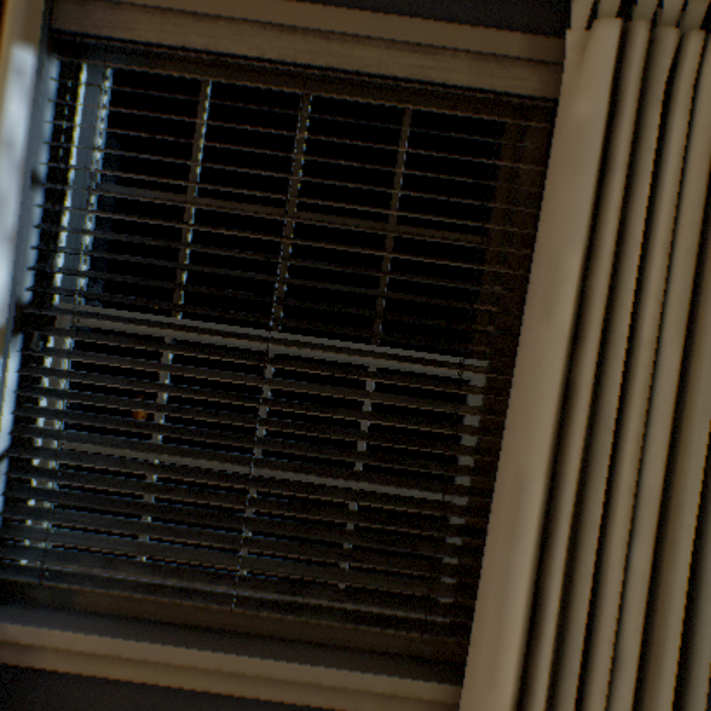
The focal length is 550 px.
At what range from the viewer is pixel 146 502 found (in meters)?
1.32

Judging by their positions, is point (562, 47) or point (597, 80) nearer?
point (597, 80)

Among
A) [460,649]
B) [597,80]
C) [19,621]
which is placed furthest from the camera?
[460,649]

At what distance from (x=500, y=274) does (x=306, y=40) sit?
72cm

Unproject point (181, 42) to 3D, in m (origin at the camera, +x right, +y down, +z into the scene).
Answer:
(-0.40, -0.72, 1.26)

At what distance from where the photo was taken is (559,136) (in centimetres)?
120

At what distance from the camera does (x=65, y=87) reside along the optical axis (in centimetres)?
131

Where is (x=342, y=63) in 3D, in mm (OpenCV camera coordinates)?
(-35, -669, 1286)

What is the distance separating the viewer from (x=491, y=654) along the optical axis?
3.71 feet

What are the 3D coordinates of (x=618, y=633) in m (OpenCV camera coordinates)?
(0.52, 0.56, 1.14)

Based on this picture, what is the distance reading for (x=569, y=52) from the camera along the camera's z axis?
4.00 feet

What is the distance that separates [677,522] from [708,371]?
0.31 meters

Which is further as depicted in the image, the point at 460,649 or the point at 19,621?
the point at 460,649

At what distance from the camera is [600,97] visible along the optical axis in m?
1.13

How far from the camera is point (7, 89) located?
108 cm

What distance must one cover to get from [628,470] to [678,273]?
1.33 ft

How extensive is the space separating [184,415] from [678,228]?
113 cm

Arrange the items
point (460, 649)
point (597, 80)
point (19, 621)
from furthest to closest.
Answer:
point (460, 649), point (19, 621), point (597, 80)

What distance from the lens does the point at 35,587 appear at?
132cm

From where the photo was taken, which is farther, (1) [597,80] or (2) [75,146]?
(2) [75,146]

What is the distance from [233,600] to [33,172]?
1.10 metres

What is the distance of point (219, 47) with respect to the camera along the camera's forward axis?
4.16 feet

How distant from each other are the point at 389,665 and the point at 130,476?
52.4ft
